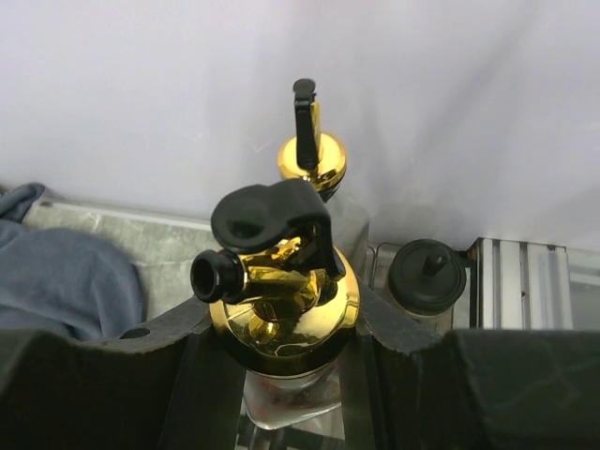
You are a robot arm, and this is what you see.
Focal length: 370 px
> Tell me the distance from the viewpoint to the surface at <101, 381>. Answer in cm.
4.6 centimeters.
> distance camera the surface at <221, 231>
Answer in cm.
7.9 centimeters.
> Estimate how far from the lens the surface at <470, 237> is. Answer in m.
0.433 meters.
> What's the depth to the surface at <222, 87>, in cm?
29.2 centimeters.
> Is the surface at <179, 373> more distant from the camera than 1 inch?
Yes.
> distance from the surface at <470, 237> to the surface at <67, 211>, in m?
0.538 meters.
